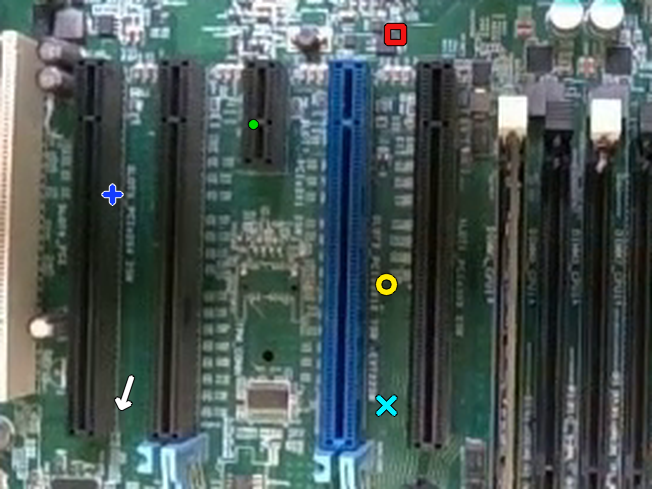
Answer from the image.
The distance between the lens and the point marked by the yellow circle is 22.6 cm.
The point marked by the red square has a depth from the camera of 22.8 cm.
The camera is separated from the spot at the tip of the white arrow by 23.8 cm.
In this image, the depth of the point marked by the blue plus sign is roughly 23.5 cm.
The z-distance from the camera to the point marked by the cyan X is 22.6 cm.
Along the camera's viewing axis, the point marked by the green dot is 22.3 cm out.
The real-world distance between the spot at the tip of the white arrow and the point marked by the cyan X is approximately 6.6 cm.
